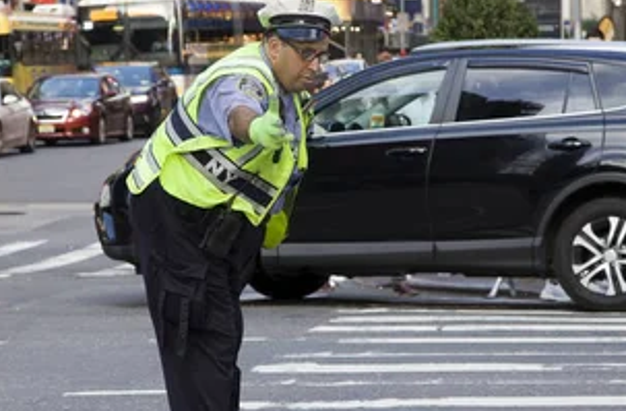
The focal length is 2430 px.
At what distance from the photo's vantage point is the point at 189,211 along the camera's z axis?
808 centimetres

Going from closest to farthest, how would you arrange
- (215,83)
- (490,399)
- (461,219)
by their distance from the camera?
(215,83) < (490,399) < (461,219)

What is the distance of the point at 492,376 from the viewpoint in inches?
453

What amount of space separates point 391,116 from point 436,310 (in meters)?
1.29

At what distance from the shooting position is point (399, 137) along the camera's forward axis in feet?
51.0

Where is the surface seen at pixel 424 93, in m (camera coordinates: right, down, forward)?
(0.72, -0.72, 15.72)

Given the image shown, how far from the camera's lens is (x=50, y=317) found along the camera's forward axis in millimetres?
15517

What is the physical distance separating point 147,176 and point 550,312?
753cm

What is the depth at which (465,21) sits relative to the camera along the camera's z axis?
258 ft

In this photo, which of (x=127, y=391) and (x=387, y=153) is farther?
(x=387, y=153)

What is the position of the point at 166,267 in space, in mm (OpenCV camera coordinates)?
(-490, 207, 8124)

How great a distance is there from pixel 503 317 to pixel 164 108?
4166cm

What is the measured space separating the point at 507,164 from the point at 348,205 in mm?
1069

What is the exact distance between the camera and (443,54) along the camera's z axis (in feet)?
51.8

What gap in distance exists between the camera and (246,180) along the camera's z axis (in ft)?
26.4

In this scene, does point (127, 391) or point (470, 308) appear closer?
point (127, 391)

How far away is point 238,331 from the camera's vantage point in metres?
8.22

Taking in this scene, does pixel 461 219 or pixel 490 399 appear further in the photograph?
pixel 461 219

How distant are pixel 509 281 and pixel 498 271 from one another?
7.82ft

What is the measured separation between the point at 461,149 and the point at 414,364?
11.6 feet

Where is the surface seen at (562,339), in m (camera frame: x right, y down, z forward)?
(1.37, 0.74, 13.30)

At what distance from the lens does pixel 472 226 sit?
1540 centimetres

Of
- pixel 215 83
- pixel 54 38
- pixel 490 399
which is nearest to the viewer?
pixel 215 83
